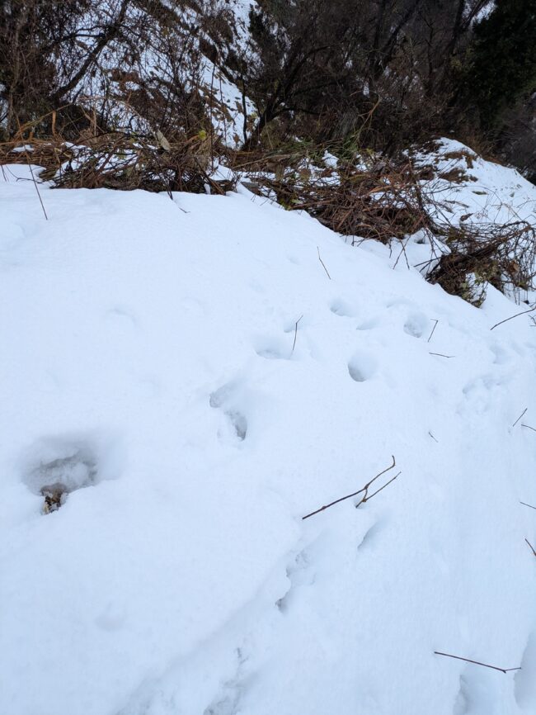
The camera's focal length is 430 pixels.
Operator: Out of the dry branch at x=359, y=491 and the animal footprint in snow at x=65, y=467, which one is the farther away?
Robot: The dry branch.
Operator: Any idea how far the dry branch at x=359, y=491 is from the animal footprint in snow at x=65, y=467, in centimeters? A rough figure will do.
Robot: 73 cm.
